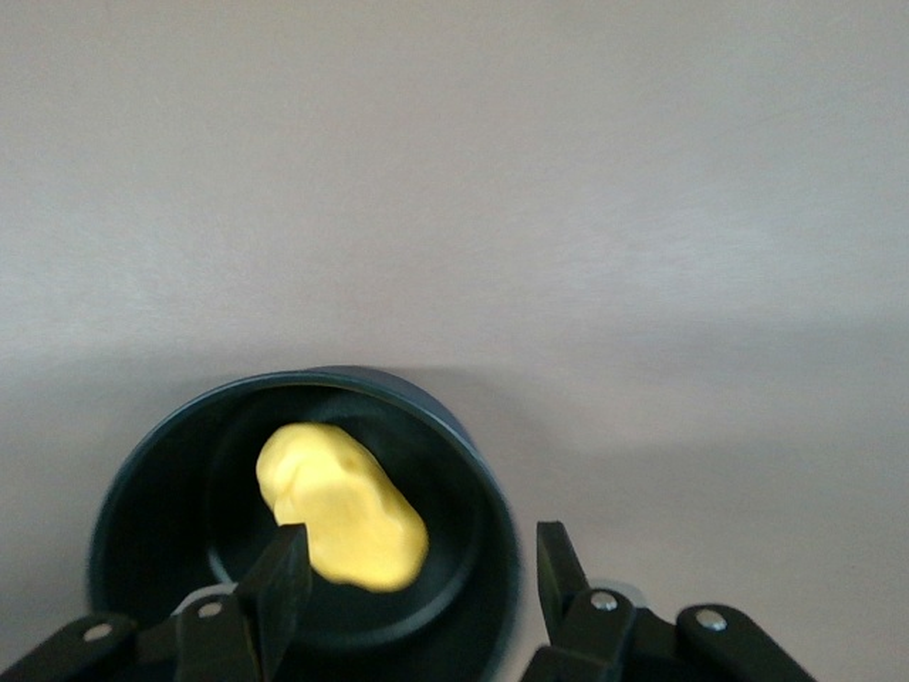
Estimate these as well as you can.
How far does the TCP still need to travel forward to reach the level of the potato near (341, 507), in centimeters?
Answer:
8.2
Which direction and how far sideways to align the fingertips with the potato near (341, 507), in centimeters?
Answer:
left by 4.1
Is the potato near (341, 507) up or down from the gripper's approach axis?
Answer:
down
